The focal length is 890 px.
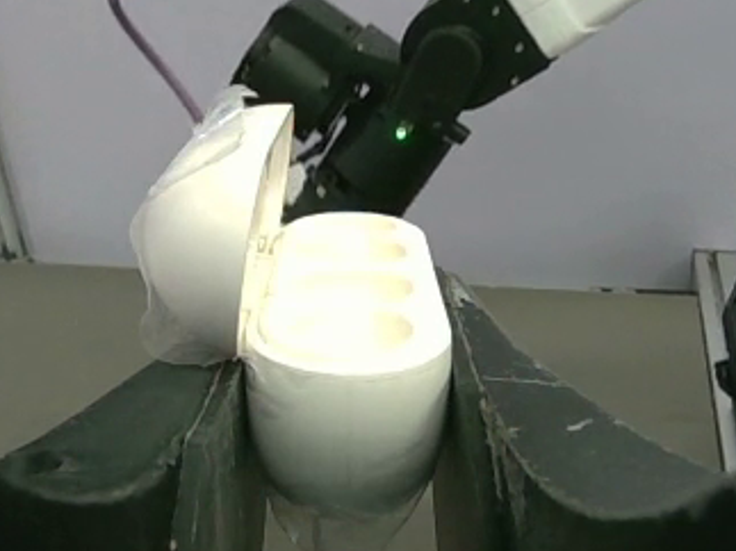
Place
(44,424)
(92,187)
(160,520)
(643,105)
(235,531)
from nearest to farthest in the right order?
(160,520) < (235,531) < (44,424) < (643,105) < (92,187)

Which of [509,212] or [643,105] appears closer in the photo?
[643,105]

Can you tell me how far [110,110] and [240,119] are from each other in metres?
0.824

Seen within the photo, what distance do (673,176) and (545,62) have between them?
41.8 cm

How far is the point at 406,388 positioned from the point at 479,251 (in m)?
0.783

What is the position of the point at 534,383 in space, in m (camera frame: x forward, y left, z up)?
(0.100, -0.018, -0.012)

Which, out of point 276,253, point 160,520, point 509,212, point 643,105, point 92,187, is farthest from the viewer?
point 92,187

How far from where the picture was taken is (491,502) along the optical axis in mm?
69

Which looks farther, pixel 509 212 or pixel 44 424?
pixel 509 212

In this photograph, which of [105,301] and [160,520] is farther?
[105,301]

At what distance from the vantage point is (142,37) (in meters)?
0.835

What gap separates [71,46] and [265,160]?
2.748 ft

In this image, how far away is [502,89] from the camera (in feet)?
1.409

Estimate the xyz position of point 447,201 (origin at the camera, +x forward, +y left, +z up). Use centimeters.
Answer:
(85.6, -7.6, 7.2)

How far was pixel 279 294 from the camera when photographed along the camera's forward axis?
0.112m

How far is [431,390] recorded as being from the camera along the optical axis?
102 mm

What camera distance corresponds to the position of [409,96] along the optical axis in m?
0.433

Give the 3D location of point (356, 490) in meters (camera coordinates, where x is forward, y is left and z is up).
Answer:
(0.103, 0.001, -0.024)

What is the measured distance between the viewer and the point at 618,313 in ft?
2.492

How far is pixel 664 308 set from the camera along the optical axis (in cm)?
76.1

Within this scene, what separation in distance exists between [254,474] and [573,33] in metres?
0.349

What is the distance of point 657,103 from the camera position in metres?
0.763

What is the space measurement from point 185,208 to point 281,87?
0.371 meters
